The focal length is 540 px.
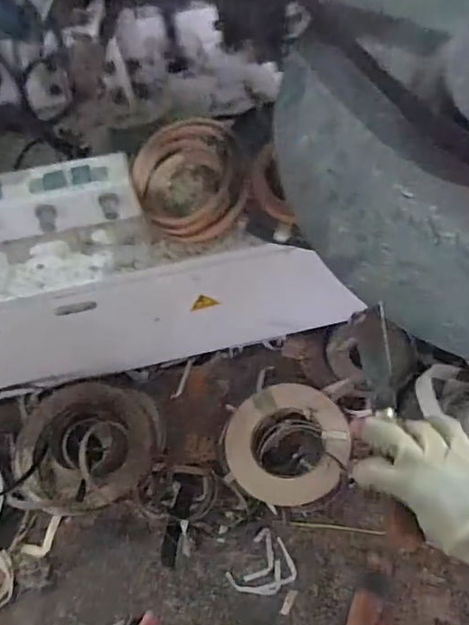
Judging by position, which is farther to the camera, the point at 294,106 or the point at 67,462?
the point at 67,462

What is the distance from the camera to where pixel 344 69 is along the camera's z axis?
2.958 ft

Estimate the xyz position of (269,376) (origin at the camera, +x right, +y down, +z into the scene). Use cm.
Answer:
(11.2, 20.5, 162.5)

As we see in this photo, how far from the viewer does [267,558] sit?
1392mm

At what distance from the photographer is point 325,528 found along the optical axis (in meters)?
1.419

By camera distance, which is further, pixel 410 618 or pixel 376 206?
pixel 410 618

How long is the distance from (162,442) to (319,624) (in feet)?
2.203

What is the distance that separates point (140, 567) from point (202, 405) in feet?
1.603

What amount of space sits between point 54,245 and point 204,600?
0.977 meters

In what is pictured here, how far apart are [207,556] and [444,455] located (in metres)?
1.160

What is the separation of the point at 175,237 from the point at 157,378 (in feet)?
2.115

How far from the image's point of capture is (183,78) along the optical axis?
52.32 inches

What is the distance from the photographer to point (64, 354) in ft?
5.197

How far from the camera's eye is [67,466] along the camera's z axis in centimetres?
143.4

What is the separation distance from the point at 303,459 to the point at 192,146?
848 mm

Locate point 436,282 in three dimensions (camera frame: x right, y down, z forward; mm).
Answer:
(276, -37, 721)

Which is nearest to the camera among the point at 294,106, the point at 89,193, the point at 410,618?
the point at 294,106

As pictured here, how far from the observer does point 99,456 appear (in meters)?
1.390

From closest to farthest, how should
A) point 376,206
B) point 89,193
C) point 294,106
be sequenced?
point 376,206
point 294,106
point 89,193

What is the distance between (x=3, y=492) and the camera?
1.433m

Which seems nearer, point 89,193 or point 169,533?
point 89,193

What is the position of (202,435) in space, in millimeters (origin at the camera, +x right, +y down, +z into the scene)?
(-89, 370, 1545)

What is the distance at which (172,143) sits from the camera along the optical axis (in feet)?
4.038
